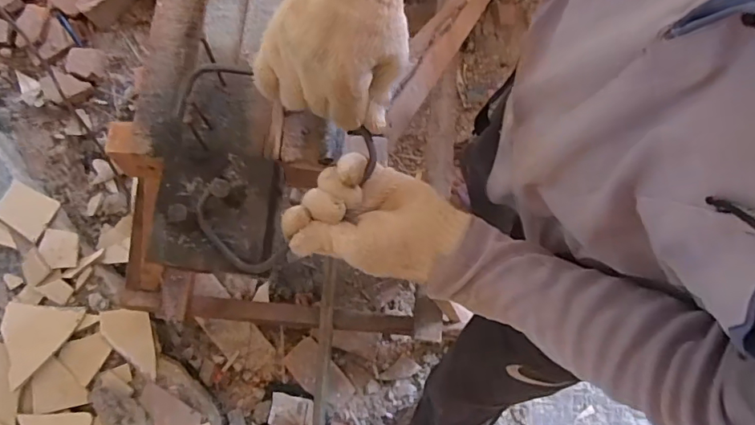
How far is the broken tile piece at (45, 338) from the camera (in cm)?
112.9
